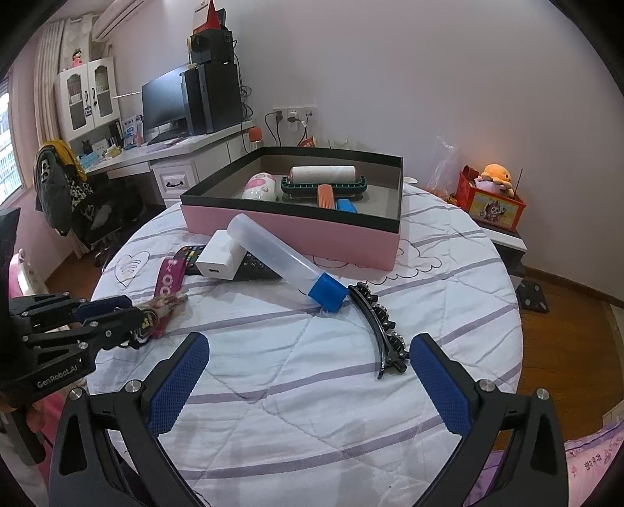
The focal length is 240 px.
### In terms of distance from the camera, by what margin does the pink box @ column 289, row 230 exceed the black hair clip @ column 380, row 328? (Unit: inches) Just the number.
3.0

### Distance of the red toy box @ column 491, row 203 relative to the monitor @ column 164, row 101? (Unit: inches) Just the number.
73.9

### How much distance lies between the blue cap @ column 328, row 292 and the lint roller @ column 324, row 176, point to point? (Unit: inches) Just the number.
8.6

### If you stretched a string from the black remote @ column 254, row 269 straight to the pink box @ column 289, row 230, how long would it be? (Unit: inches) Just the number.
2.2

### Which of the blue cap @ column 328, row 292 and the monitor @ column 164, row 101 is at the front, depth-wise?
blue cap

